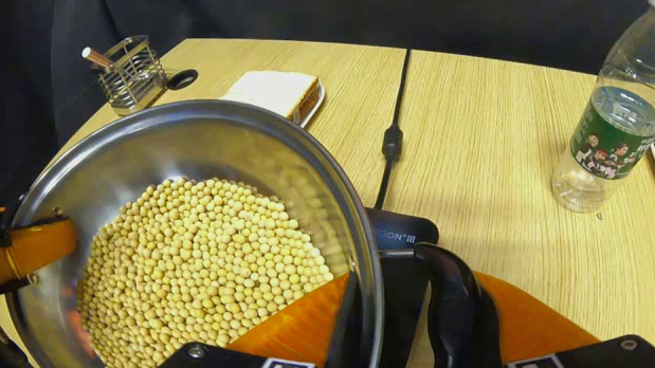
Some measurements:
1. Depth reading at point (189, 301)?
19.6cm.
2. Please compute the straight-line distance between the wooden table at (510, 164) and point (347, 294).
28.2cm.
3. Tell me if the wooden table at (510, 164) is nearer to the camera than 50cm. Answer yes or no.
Yes.
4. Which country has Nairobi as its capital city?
Nairobi is the capital city of Kenya.
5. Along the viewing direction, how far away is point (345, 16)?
56.0cm.
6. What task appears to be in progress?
Handling a bowl of beans
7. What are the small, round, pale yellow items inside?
They are inside a metal bowl.
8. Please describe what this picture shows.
A metal bowl of small, round, pale yellow beans is seen up close beside orange and black gripper parts, with a wooden-looking table, a clear bottle, a wire holder and a black cable also in view.
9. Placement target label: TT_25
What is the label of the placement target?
The label of the placement target is TT_25.
